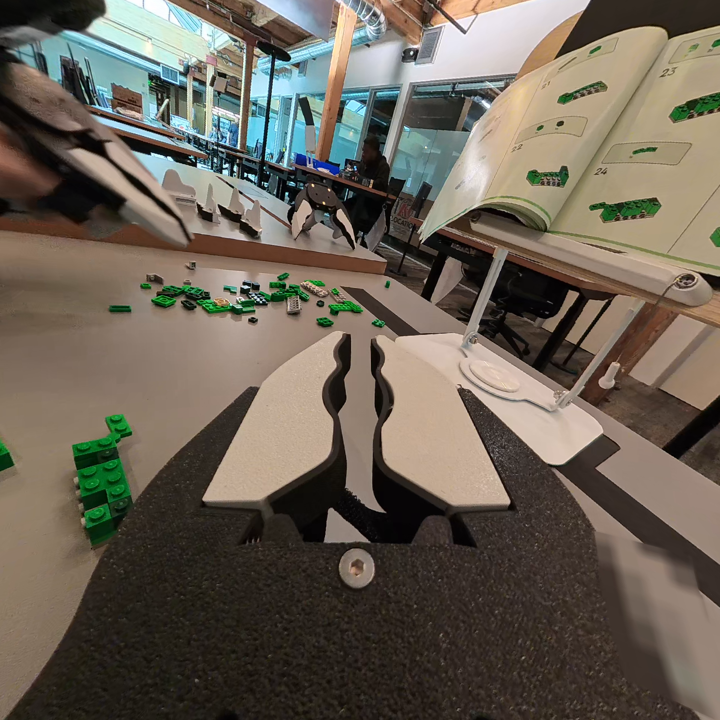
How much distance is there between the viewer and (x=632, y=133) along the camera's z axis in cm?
25.5

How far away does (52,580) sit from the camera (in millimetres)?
118

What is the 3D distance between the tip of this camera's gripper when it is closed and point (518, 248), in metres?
0.257

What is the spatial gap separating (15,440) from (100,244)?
35.5 cm

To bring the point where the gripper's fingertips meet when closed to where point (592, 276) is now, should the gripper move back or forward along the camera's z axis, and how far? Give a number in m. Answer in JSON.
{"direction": "forward", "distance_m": 0.123}

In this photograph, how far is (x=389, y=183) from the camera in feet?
11.499

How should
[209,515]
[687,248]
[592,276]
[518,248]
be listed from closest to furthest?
[209,515] → [687,248] → [592,276] → [518,248]

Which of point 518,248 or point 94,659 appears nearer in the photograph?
point 94,659

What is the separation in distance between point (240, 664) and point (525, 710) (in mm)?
36

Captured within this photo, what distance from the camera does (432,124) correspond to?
4.731 meters

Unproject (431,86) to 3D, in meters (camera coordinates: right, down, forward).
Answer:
(1.089, -4.197, 4.628)

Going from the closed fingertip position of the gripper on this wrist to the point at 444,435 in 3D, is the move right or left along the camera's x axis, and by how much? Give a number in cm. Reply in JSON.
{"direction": "right", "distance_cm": 2.2}

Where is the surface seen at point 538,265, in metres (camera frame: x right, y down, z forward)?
(0.854, -0.454, 1.447)

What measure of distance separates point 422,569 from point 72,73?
14.699ft

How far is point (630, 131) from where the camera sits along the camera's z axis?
256 millimetres

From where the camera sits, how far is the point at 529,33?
341.8cm

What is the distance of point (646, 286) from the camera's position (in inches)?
9.11

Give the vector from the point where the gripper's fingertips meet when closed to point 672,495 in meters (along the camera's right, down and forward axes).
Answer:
(0.288, 0.135, 0.135)

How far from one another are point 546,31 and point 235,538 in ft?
17.177

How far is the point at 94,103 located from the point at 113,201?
4492mm

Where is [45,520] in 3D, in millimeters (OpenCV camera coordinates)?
(-139, 71, 134)

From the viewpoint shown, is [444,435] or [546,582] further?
[444,435]

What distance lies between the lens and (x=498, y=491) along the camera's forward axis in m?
0.066

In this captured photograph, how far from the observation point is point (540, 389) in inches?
15.19

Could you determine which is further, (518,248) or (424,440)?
(518,248)

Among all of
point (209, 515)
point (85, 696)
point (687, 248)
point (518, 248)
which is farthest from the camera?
point (518, 248)

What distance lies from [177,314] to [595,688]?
35.8 cm
